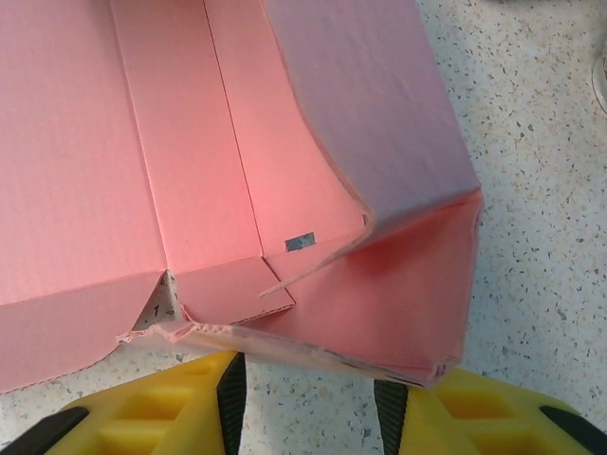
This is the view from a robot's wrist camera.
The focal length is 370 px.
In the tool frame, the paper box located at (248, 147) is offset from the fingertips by 2.6 centimeters left, 3.4 centimeters up and 8.9 centimeters forward.
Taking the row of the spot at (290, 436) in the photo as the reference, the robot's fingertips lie above it.
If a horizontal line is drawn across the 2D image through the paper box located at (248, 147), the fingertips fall below it.
